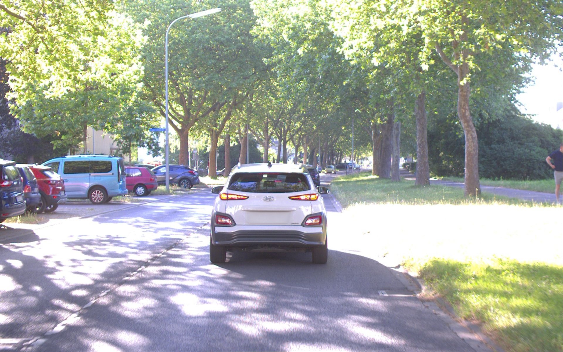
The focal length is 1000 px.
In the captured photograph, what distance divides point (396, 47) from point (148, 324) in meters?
28.1

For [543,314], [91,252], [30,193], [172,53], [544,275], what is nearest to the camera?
[543,314]

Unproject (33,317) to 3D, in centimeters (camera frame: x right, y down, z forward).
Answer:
(-250, 147, 1024)

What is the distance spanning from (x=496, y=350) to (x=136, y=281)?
20.7 ft

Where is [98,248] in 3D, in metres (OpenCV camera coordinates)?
(-3.35, 1.40, 18.62)

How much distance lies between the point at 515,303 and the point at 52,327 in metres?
4.53

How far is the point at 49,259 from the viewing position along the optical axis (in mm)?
16460

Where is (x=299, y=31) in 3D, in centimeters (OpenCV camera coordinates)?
(88, -620, 4438)

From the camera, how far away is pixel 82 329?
30.8 feet

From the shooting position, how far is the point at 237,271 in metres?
14.5

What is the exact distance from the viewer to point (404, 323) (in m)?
9.82

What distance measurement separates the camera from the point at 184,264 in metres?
15.6

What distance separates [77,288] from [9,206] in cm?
1103

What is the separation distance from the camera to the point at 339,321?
9947 mm

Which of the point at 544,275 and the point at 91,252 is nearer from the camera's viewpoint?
the point at 544,275

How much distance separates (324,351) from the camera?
8.34 metres

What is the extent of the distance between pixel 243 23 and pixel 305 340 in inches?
2220

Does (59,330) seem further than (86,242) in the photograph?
No

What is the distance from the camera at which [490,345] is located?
8437mm

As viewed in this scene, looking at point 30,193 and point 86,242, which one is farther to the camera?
point 30,193

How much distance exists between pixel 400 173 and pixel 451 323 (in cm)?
5420

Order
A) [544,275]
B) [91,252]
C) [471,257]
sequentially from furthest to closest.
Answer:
[91,252], [471,257], [544,275]

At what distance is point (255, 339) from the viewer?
891 cm
